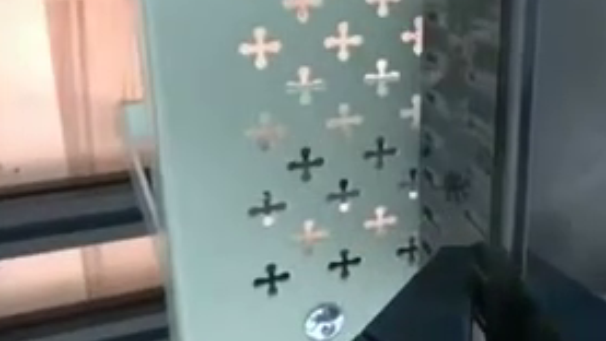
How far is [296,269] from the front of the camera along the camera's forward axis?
0.147m

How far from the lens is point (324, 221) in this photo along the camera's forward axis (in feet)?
0.473

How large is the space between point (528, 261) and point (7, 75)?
0.219m

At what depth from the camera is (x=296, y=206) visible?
141 mm

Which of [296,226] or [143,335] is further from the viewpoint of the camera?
[143,335]

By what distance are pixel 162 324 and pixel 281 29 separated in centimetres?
19.4

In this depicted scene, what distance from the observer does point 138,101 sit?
0.280 metres

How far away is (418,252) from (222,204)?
0.144ft

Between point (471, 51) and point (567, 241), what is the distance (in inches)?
2.97

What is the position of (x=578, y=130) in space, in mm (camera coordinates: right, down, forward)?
(63, -9, 153)

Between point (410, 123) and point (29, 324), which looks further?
point (29, 324)

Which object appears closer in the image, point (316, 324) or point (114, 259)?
point (316, 324)

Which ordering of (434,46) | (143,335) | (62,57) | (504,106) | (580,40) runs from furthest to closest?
(143,335) → (62,57) → (580,40) → (434,46) → (504,106)

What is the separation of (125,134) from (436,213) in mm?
177

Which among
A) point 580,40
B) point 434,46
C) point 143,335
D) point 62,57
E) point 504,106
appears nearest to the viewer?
point 504,106

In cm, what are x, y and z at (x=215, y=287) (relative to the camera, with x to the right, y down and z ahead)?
(-1.6, 2.3, 14.3)

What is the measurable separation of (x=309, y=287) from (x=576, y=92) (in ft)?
0.237

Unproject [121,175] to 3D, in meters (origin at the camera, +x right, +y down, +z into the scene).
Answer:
(-0.067, 0.002, 0.288)

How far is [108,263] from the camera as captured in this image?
29.7 centimetres

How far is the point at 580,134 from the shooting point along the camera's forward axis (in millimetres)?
154

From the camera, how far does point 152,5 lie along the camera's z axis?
0.391 feet

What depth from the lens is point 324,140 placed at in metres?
0.137

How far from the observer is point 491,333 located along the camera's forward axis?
0.092 meters
